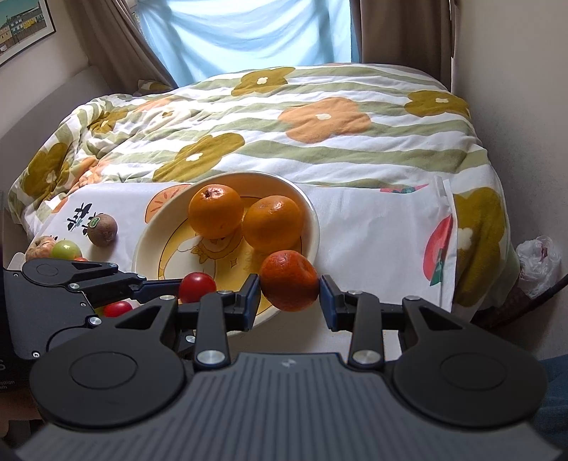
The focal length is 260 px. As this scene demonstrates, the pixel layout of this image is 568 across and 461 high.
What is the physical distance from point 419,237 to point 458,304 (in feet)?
0.949

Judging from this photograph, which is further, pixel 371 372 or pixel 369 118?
pixel 369 118

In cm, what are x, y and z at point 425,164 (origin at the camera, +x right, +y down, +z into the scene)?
(32.7, -12.7, 55.5)

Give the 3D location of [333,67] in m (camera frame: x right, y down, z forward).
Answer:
(0.201, -0.650, 1.000)

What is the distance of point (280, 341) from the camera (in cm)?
20.7

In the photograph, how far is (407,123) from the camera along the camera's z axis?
681 mm

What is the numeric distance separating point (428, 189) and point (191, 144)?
80.1 centimetres

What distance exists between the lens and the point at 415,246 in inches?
9.33

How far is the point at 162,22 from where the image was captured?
119.4 cm

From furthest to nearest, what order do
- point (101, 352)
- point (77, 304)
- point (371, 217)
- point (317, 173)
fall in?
point (317, 173) → point (371, 217) → point (77, 304) → point (101, 352)

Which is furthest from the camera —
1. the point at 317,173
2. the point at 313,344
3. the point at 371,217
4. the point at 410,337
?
the point at 317,173

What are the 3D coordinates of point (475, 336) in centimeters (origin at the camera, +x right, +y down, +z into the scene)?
(5.4, 3.4, 5.5)

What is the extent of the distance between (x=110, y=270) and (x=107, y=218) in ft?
0.621

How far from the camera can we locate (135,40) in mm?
1196

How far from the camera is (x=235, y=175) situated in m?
0.309

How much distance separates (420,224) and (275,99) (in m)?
0.821

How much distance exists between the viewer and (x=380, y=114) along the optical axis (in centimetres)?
74.3

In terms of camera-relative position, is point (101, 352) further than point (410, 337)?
No

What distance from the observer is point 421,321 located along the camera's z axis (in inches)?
2.78

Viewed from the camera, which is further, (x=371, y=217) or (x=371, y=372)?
(x=371, y=217)

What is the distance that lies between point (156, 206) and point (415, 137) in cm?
63.1

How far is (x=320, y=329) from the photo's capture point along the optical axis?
209 mm

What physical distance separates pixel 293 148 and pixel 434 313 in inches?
25.75
